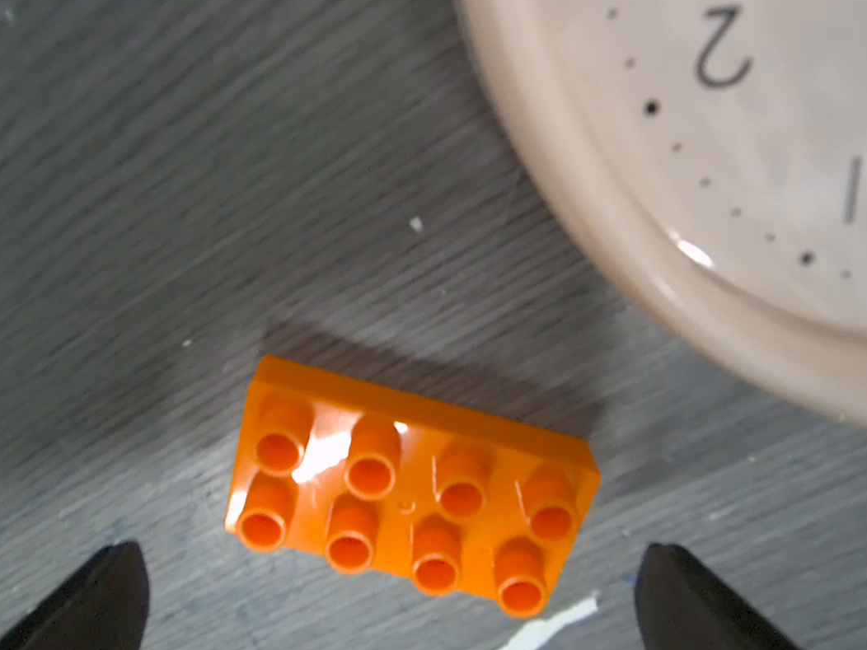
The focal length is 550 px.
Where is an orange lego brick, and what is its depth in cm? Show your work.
Location: (378, 479)
Opposite edges: (388, 573), (433, 401)
Span in pixels = sqrt((433 - 388)^2 + (573 - 401)^2) = 178 px
Actual span: about 3.2 cm
Depth = focal length * actual span / span in pixels = 550 * 3.2 / 178 = 9.9 cm
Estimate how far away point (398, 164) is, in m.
0.088
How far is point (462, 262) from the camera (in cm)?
9.3
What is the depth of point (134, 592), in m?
0.092
